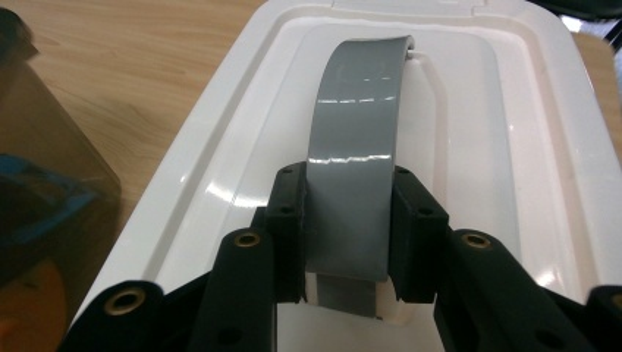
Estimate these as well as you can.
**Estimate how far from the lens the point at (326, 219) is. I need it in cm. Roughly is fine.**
Around 9 cm.

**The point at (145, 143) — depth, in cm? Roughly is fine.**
Close to 28 cm.

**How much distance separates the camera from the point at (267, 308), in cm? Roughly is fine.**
Around 5 cm.

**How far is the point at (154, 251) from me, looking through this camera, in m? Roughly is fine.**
Looks like 0.13 m.

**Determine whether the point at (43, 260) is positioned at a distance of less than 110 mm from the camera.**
No

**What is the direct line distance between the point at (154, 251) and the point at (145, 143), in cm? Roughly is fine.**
About 18 cm.

